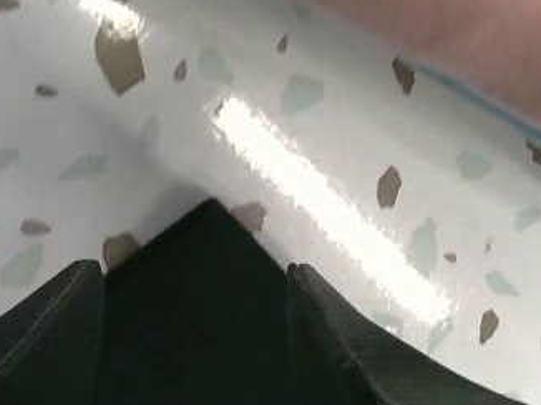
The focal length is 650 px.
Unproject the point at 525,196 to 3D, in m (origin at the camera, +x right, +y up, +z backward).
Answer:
(0.089, 0.002, -0.233)

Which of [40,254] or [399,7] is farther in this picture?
[40,254]

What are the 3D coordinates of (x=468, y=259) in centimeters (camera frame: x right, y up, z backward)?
(6.9, -2.0, -23.2)

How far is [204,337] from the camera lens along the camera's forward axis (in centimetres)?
21.3

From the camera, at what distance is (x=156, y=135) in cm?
19.8

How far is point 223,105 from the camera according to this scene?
0.20 meters

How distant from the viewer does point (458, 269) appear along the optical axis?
0.23 meters

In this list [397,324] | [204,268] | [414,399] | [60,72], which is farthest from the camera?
[397,324]

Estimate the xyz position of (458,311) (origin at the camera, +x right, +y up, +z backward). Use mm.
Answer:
(66, -38, -235)

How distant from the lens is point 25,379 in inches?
3.30

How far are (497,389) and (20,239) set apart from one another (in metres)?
0.18

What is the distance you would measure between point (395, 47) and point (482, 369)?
155mm

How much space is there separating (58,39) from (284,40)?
0.07 metres

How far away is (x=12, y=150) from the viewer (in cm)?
18.8

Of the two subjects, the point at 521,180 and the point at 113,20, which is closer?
the point at 113,20

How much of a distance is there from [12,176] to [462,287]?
156 millimetres

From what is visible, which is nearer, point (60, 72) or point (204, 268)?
point (60, 72)

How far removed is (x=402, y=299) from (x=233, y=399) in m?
0.07

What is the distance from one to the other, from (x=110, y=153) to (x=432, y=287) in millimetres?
120

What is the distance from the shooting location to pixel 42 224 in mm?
195

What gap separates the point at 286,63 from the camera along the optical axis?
203 mm

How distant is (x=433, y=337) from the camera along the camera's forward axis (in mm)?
235

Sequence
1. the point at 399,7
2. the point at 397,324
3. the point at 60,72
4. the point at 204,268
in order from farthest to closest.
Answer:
1. the point at 397,324
2. the point at 204,268
3. the point at 60,72
4. the point at 399,7
